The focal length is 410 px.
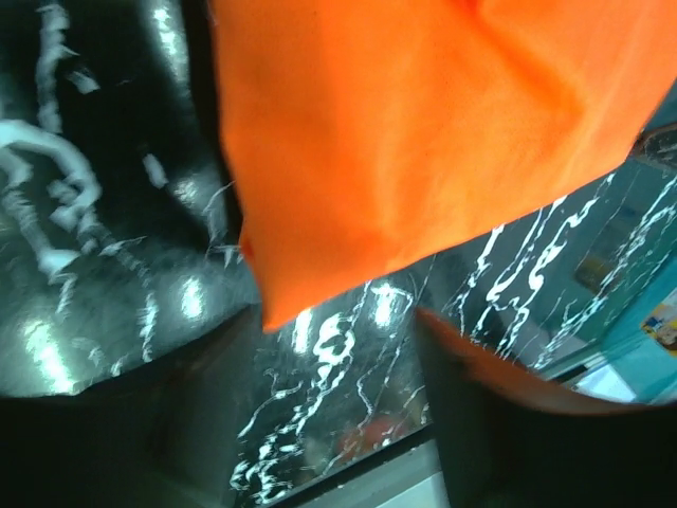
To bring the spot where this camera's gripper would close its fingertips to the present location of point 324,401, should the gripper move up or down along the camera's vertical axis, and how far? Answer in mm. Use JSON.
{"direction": "down", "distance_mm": 71}

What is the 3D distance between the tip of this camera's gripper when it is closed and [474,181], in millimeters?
71

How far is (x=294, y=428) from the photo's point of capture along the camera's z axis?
10.31 inches

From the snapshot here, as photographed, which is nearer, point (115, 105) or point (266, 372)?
point (115, 105)

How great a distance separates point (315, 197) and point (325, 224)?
1.0 cm

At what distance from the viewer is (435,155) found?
0.14 m

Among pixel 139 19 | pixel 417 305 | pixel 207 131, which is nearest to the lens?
pixel 139 19

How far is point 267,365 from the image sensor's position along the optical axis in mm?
204

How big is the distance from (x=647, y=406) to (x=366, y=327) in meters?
0.19

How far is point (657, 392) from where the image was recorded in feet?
1.53

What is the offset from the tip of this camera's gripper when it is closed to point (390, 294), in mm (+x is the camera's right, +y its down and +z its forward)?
(29, 0, 70)

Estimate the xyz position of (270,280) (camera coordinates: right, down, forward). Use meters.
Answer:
(-0.021, 0.007, 0.127)

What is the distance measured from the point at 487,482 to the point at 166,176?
111 millimetres

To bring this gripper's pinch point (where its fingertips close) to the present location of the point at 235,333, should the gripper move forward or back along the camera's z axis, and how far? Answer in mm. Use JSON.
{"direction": "back", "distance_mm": 38}

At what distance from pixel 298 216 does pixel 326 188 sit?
11 mm

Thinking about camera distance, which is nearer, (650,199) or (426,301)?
(426,301)

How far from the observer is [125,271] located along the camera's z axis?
0.438 feet

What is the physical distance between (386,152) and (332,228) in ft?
0.09

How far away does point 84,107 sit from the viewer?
0.10 m

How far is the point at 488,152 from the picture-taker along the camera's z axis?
5.73 inches

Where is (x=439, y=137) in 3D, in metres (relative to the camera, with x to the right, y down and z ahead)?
(0.032, -0.039, 0.134)

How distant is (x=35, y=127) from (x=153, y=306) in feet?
0.23

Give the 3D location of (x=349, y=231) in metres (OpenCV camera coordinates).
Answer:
(0.003, -0.009, 0.134)

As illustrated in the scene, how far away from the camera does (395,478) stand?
44.9 centimetres

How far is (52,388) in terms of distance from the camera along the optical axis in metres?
0.15

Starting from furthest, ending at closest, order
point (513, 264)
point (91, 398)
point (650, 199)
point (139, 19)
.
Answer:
point (650, 199) > point (513, 264) > point (139, 19) > point (91, 398)

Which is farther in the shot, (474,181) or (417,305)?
(417,305)
